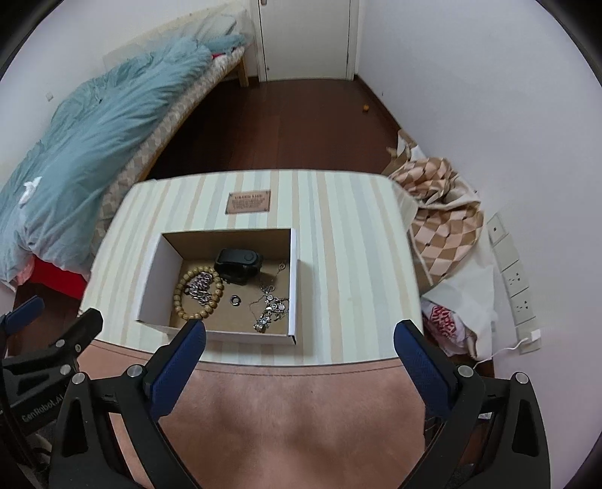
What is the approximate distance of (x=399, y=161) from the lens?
0.772m

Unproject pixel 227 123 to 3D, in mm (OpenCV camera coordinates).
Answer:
(-491, -903, 1348)

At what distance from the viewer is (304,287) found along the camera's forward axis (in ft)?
0.981

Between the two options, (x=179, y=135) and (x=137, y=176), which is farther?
(x=179, y=135)

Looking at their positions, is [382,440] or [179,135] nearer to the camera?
[382,440]

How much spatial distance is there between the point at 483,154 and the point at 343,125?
94.7 centimetres

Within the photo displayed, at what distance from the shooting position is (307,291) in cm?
29.6

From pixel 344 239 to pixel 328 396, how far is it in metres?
0.214

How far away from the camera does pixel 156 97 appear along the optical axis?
52.9 centimetres

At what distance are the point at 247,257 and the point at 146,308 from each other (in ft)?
0.455

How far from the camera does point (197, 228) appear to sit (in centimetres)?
35.2

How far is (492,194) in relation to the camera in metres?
0.544

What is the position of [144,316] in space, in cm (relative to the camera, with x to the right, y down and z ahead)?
(-18.0, 7.0, 22.1)

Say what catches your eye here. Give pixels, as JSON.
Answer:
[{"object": "wooden bead bracelet", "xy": [198, 292]}, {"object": "small ring", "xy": [235, 300]}, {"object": "black band", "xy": [238, 263]}]

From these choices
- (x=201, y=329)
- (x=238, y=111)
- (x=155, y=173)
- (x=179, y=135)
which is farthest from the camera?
(x=238, y=111)

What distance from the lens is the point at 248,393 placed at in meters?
0.233

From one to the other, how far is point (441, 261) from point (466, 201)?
0.209 m

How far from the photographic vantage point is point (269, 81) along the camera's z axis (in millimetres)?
1784
